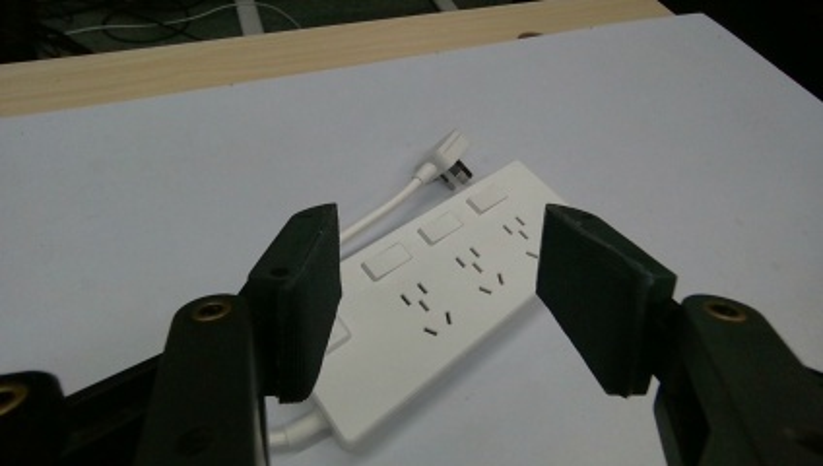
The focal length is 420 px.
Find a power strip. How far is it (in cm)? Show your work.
Position in the image: (437, 282)
Edges: (382, 239), (472, 346)
Apparent span = √((472 − 382)² + (346 − 239)²) = 140 px
True span ≈ 8.4 cm
Distance from the camera = focal length × true span / apparent span = 420 × 8.4 / 140 = 25.2 cm
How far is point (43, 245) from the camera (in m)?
0.26
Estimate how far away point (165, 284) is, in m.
0.26
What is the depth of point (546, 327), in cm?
27.2
